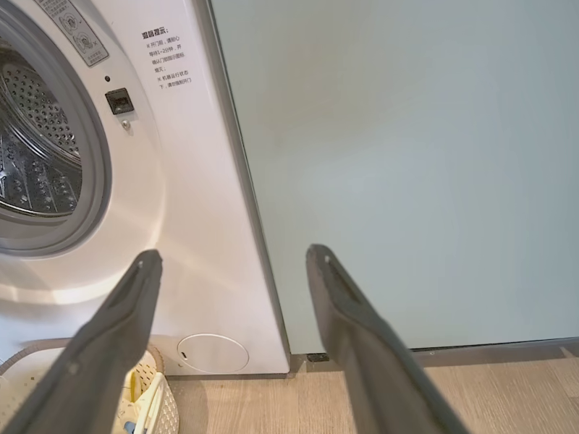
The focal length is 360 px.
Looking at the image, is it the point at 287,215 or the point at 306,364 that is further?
the point at 306,364

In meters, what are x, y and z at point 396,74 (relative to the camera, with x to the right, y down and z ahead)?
(0.082, -0.111, 0.288)

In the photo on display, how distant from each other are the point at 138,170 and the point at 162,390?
0.290 metres

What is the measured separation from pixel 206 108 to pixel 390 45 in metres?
0.151

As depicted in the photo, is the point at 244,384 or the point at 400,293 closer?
the point at 400,293

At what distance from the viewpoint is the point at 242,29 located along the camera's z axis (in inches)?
10.30

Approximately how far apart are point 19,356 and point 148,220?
0.351m

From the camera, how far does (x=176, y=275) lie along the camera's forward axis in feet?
1.378

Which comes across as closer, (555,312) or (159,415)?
(159,415)

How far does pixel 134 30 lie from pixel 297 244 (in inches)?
10.10

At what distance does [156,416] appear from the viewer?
0.410 m

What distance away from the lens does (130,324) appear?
2.86 inches

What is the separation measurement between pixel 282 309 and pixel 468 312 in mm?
227

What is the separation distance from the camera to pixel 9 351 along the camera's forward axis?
1.755 feet

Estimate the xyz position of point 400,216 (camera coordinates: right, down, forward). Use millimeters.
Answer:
(109, 0, 373)

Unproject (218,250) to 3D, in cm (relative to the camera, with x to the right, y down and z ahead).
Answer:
(-8.1, 4.0, 39.7)

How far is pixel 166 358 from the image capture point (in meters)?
0.530

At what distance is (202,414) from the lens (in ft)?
1.770

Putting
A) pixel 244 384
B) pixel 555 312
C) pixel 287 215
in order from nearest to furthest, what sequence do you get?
1. pixel 287 215
2. pixel 555 312
3. pixel 244 384

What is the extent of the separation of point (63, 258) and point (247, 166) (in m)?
0.293

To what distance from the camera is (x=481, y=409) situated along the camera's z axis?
0.530m

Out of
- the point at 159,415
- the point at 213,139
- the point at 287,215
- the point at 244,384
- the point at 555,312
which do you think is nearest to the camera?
the point at 213,139

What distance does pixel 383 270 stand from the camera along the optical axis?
41.9 cm
